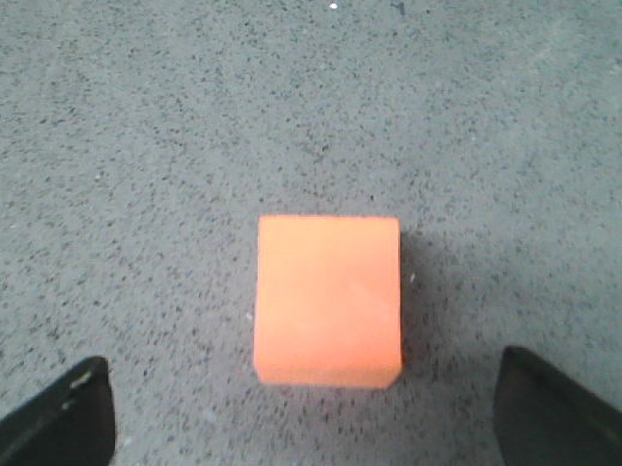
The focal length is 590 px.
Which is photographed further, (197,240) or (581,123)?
(581,123)

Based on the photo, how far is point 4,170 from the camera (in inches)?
12.69

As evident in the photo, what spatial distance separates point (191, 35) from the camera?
0.360 meters

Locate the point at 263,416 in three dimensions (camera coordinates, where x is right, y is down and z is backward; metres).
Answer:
(-0.022, 0.086, -0.276)

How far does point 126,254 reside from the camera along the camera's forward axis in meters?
0.305

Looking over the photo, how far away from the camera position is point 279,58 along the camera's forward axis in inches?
13.96

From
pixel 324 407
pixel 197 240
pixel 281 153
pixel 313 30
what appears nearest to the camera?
pixel 324 407

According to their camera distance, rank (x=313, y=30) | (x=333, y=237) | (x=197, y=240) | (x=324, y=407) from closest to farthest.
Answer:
(x=333, y=237), (x=324, y=407), (x=197, y=240), (x=313, y=30)

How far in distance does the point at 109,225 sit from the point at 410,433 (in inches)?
7.24

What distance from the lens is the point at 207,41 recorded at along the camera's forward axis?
1.176ft

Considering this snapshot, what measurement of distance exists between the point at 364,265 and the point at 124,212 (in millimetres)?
144

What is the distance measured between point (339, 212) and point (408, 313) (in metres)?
0.064

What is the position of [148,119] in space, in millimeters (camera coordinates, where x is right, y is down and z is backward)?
(-93, -65, -337)

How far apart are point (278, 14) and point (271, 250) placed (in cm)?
18.9

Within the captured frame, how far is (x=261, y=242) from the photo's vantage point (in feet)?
0.803

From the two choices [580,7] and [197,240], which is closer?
[197,240]

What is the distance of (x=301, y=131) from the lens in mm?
335

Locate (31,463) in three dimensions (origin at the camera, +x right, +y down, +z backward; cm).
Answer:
(-3.8, 3.2, -8.1)

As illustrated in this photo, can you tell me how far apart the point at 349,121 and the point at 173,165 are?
0.102 metres

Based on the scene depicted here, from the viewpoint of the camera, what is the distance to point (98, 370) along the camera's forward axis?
0.344 feet

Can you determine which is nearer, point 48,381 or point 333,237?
point 333,237

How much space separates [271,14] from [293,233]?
182 mm

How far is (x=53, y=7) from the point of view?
1.201ft
